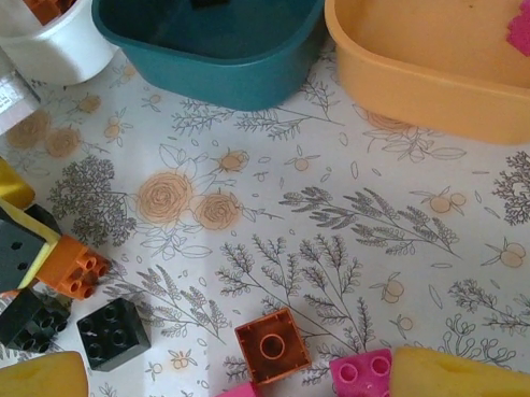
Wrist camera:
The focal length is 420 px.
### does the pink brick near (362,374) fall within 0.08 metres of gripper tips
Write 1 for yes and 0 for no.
0

